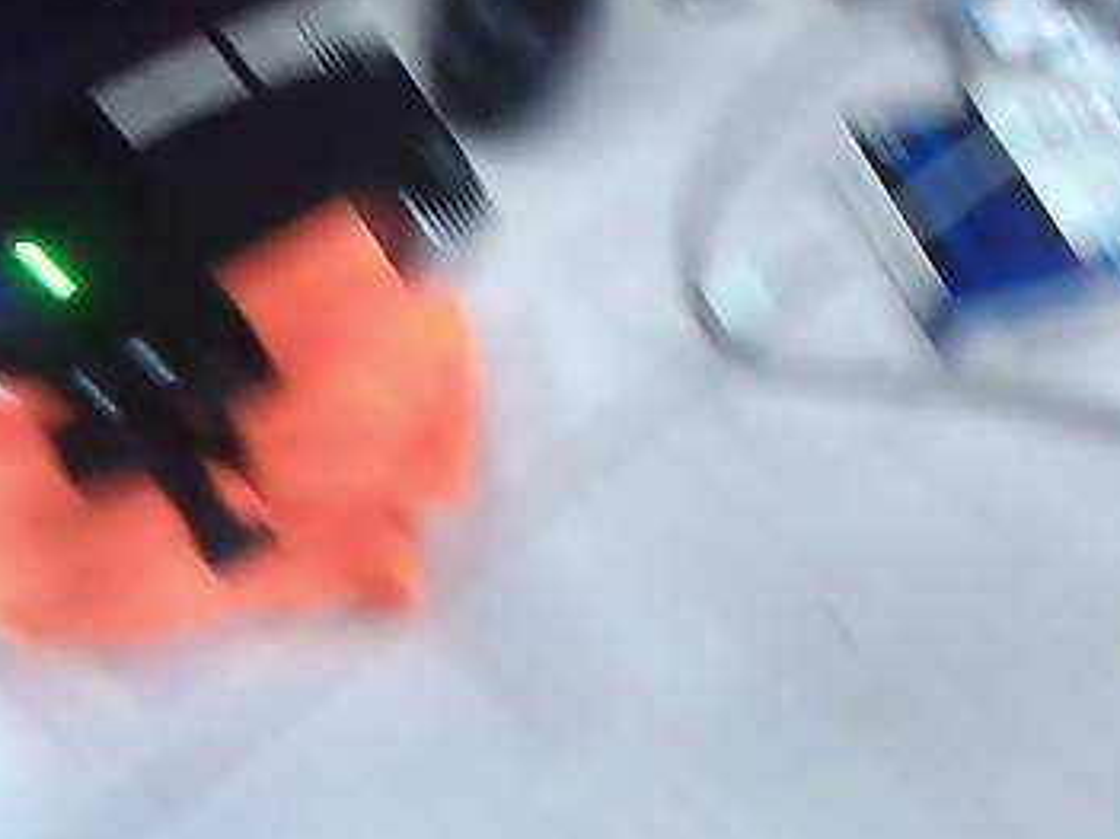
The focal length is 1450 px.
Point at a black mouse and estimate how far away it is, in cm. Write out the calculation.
Pixel: (508, 20)
Endpoints: (425, 26), (587, 38)
Apparent size = √((587 - 425)² + (38 - 26)²) = 162 px
True size ≈ 5.9 cm
Distance = focal length × true size / apparent size = 1450 × 5.9 / 162 = 52.8 cm
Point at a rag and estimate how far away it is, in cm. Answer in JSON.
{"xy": [362, 406], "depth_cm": 39.9}
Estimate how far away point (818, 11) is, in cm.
59.3
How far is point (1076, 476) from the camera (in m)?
0.50
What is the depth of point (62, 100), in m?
0.26
